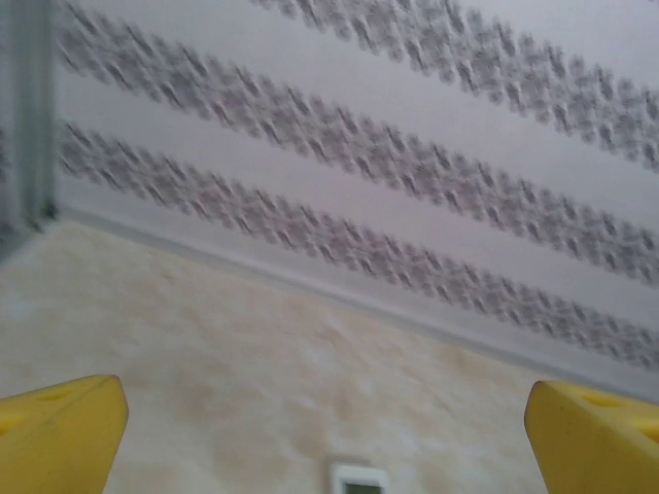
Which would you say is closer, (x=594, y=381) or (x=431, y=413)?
(x=431, y=413)

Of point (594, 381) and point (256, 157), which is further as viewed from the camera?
point (594, 381)

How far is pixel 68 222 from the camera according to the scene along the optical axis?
1.626 feet

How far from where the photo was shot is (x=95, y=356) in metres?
0.371

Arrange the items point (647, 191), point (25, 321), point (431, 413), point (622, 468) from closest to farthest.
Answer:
point (622, 468) < point (25, 321) < point (431, 413) < point (647, 191)

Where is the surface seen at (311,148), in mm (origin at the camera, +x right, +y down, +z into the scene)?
(-13, -122, 486)

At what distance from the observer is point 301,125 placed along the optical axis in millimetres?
472

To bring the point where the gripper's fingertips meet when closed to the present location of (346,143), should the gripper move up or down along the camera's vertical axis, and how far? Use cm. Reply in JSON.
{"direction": "up", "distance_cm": 16.1}

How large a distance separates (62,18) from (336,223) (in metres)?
0.380

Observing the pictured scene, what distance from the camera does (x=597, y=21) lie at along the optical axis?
0.394 metres

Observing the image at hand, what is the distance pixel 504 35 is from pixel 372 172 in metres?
0.196

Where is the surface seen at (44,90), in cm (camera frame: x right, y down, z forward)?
(-31.7, -18.3, 45.7)

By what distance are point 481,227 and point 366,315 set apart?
0.190 m

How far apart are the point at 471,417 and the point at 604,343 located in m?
0.307

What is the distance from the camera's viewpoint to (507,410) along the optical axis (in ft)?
1.633

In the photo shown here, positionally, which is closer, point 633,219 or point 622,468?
point 622,468

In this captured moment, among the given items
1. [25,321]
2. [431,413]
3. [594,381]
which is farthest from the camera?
[594,381]

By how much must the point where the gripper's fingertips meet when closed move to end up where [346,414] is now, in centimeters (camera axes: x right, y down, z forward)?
(2.4, 13.4, 32.1)

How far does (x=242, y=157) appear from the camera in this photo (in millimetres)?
498

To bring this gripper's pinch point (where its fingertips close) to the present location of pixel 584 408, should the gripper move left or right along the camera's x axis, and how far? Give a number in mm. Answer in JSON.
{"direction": "right", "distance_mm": 48}

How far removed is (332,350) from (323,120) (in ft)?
0.878

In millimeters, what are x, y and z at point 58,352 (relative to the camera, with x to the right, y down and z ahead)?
(-239, 92, 362)

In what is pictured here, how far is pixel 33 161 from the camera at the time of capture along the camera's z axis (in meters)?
0.489

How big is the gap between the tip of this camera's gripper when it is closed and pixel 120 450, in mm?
302

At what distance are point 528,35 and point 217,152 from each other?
363mm

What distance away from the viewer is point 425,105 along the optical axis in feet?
1.477

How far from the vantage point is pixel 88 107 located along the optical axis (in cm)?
47.5
